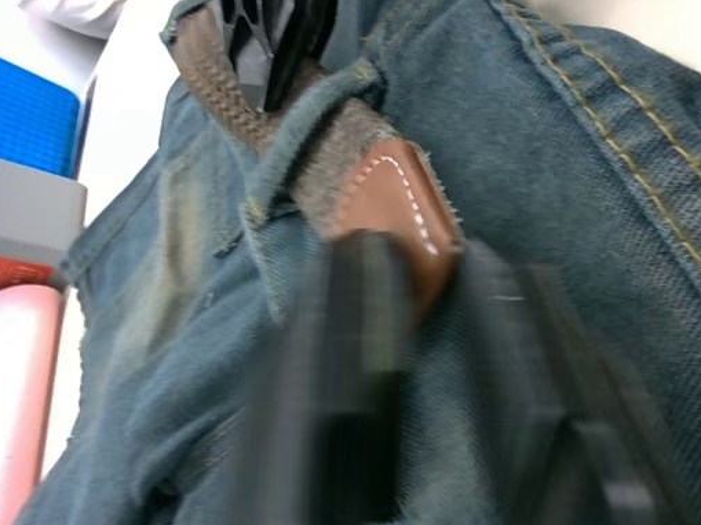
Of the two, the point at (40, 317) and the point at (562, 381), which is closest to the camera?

The point at (562, 381)

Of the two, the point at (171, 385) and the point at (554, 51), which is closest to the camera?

The point at (554, 51)

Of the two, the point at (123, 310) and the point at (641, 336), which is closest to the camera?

The point at (641, 336)

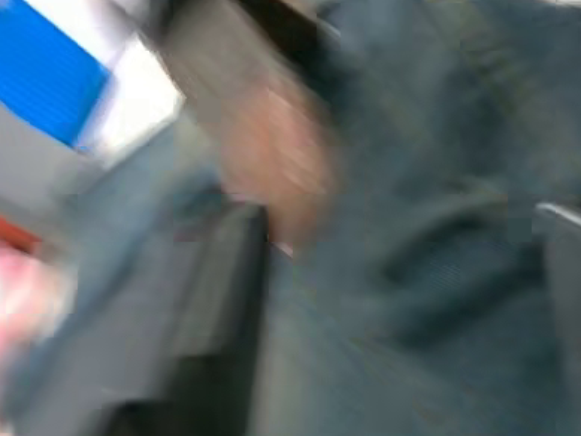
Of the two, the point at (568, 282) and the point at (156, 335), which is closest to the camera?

The point at (156, 335)

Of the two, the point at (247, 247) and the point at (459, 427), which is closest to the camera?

The point at (247, 247)

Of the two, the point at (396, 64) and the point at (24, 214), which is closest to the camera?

The point at (396, 64)

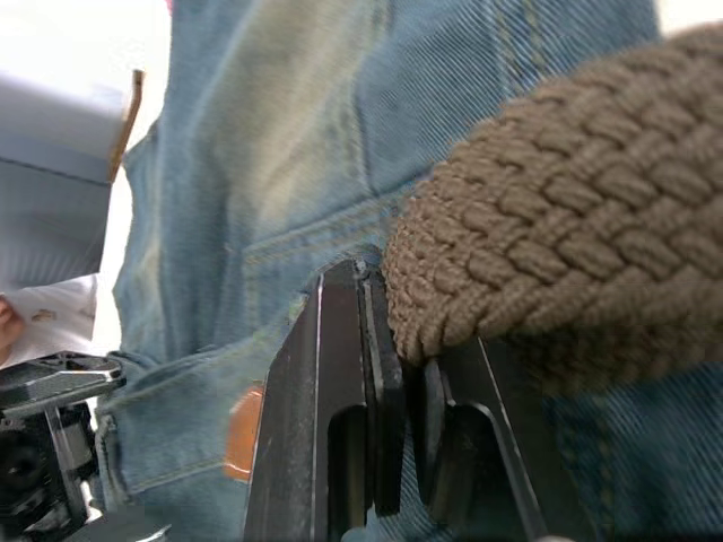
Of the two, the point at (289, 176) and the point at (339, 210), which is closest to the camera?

The point at (339, 210)

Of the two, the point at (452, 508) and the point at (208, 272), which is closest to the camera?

The point at (452, 508)

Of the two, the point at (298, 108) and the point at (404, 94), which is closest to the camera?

The point at (404, 94)

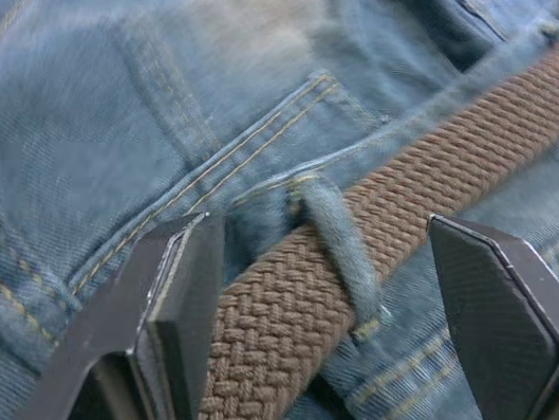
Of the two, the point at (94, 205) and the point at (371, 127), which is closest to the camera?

The point at (94, 205)

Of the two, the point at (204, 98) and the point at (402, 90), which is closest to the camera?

The point at (204, 98)

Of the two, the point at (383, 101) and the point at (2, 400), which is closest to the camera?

The point at (2, 400)

